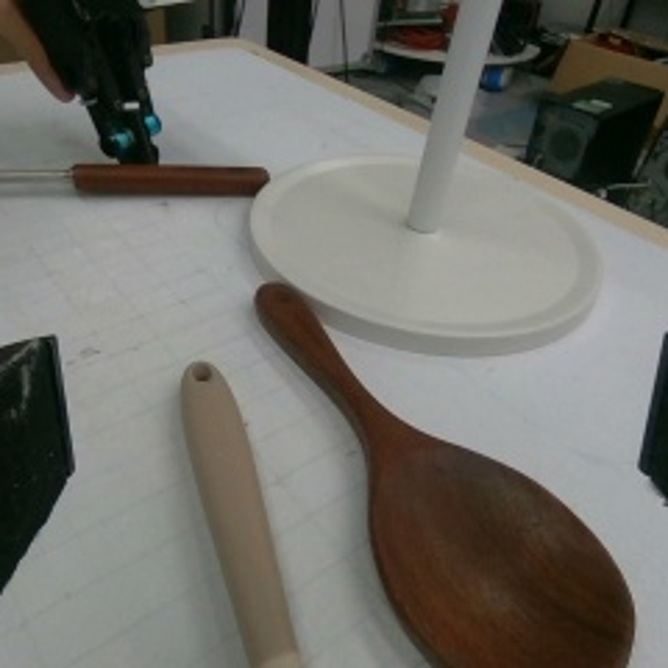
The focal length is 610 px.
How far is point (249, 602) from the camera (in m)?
0.176
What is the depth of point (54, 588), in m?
0.190
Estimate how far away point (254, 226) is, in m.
0.349
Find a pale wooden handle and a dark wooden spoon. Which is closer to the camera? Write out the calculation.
Pale wooden handle: pixel (212, 424), depth ≈ 22.7 cm
Dark wooden spoon: pixel (499, 577), depth ≈ 18.7 cm
Comparison: 18.7 < 22.7
Closer: dark wooden spoon
